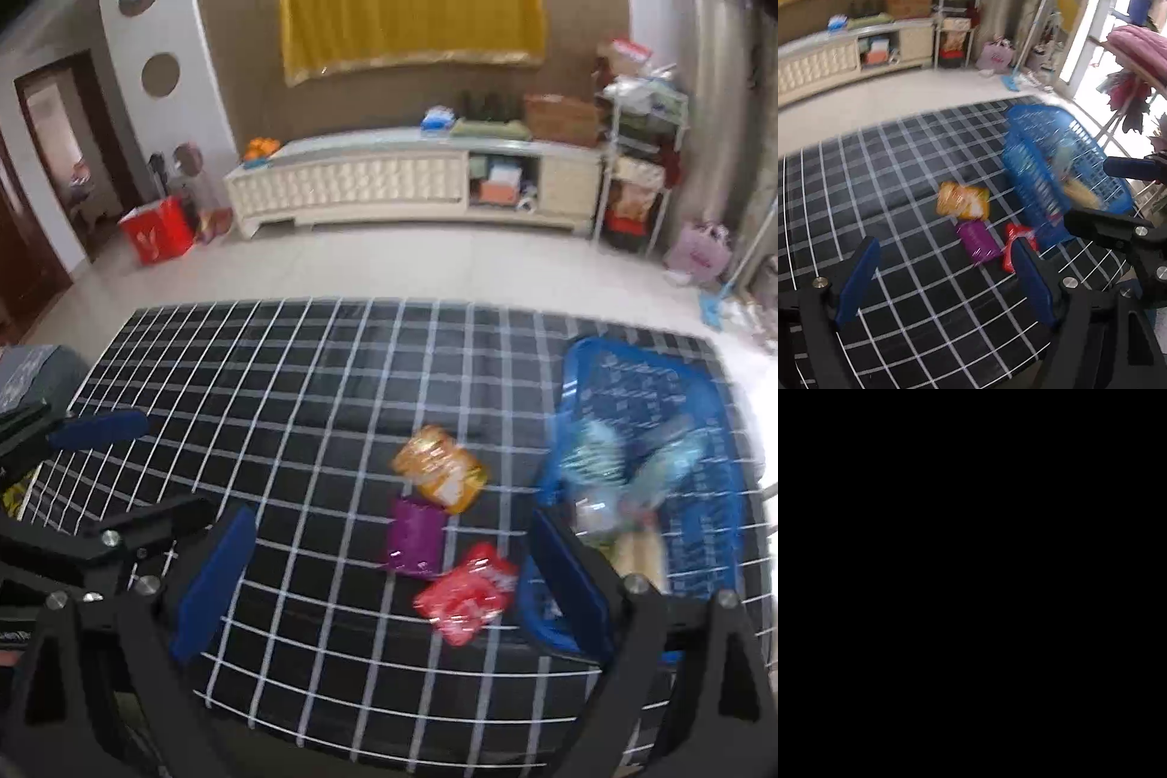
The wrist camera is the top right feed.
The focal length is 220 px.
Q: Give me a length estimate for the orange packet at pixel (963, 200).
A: ~9.6 centimeters
